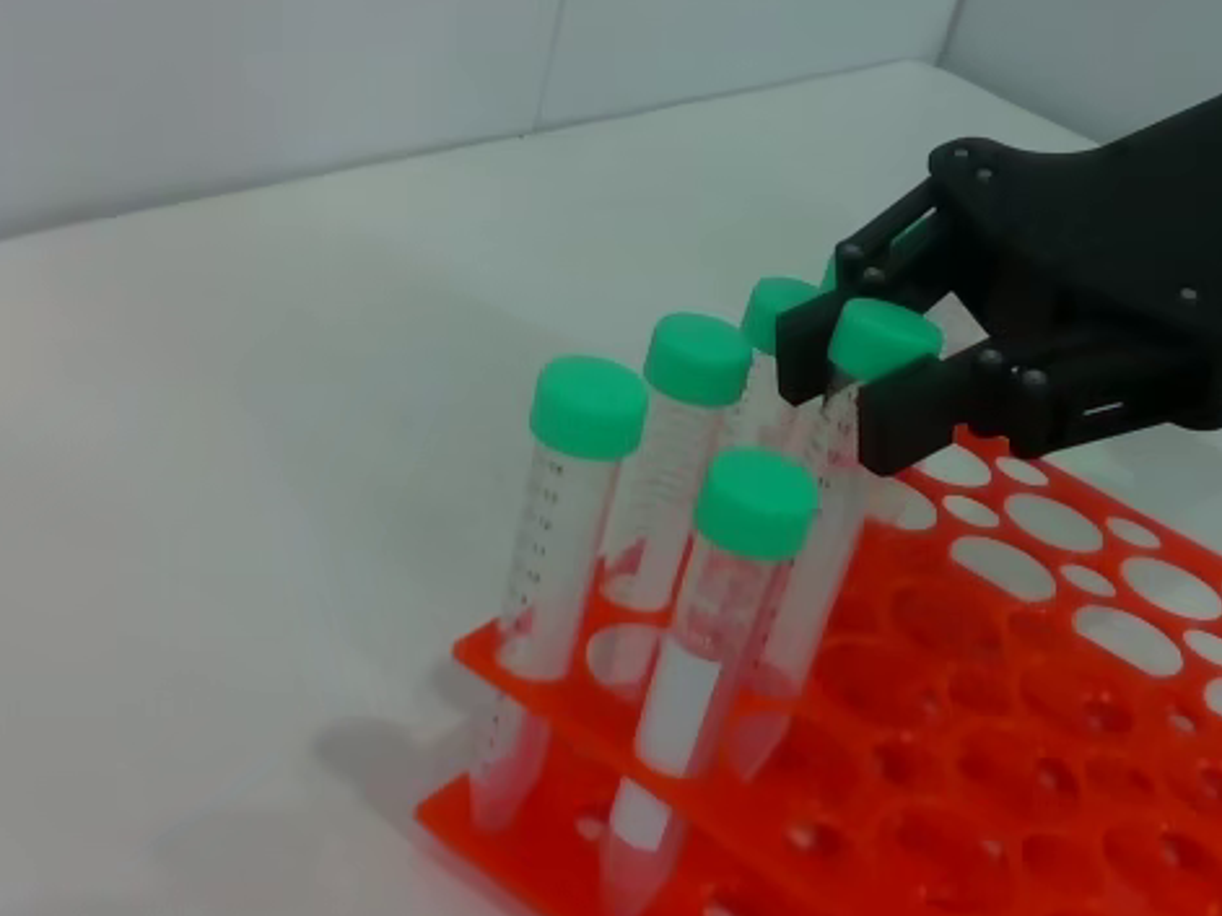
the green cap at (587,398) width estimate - 2 centimetres
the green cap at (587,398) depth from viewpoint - 28 centimetres
